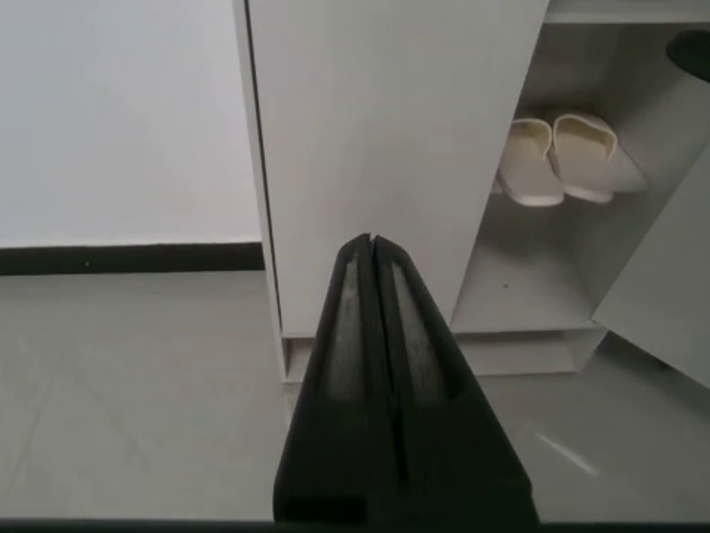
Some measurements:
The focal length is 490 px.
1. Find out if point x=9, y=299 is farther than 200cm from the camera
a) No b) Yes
a
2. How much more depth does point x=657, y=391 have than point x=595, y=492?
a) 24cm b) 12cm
b
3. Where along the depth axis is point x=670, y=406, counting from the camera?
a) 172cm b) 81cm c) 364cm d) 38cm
b
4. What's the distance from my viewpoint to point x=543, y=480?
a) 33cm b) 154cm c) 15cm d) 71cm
d
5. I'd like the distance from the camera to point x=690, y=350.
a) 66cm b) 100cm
a
